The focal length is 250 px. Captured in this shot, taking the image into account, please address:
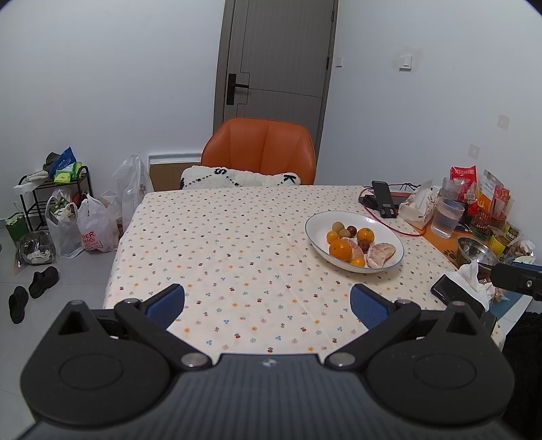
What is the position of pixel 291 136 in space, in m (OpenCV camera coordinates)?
(0.092, -0.370, 0.999)

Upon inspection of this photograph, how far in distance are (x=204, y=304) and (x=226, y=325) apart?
4.9cm

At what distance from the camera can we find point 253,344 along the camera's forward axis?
29.5cm

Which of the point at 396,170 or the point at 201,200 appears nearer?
the point at 201,200

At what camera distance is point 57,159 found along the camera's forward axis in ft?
4.286

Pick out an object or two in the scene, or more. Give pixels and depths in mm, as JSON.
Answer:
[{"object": "tabletop", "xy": [216, 237], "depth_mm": 497}, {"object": "orange chair", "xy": [258, 152], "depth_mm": 1052}]

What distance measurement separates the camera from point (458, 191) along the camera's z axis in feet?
2.277

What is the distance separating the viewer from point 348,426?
0.036 m

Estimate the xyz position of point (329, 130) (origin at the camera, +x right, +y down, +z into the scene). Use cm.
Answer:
(48.7, -76.9, 189.0)

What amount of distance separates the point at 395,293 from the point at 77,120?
2111 millimetres

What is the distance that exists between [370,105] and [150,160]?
159.0 cm

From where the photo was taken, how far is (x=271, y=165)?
1050 millimetres

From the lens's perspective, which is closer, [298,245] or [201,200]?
[298,245]

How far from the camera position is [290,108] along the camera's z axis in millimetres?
1833

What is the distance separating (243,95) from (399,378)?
1924 mm

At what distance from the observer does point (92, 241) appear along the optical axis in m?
1.341

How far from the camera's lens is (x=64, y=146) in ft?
4.573

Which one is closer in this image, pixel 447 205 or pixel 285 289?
pixel 285 289
